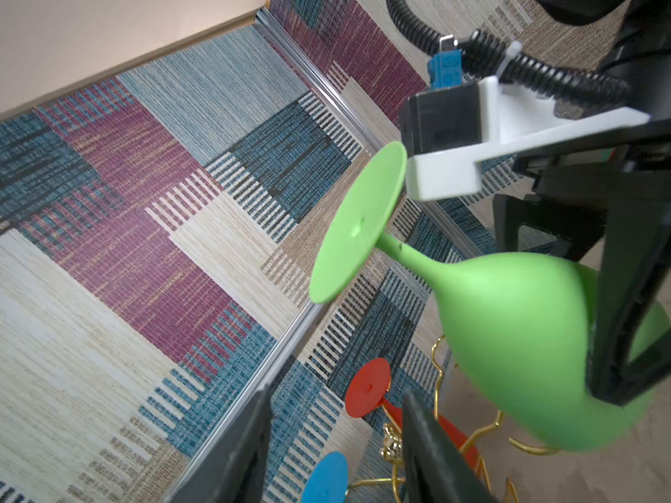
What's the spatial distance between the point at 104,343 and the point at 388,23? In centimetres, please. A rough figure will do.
78
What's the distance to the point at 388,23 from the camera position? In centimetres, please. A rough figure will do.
60
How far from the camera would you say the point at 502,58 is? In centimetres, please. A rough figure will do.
12
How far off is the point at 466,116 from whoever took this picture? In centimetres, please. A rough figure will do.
12
